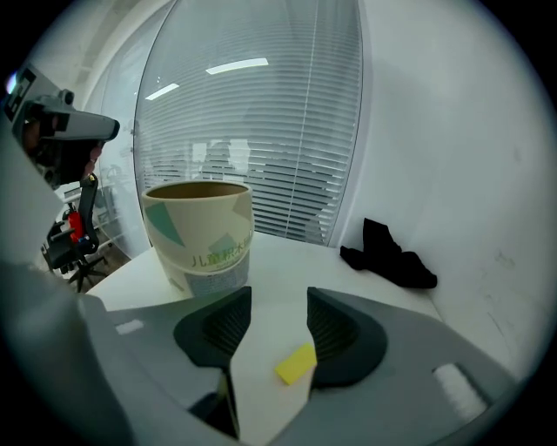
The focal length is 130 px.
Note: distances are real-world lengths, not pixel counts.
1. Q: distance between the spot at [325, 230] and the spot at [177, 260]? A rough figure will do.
44 cm
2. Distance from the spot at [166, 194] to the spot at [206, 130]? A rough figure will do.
37 cm
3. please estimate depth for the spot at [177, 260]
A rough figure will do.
15 cm
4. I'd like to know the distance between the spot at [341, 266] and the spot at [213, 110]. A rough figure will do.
69 cm
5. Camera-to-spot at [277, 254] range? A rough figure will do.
37 cm
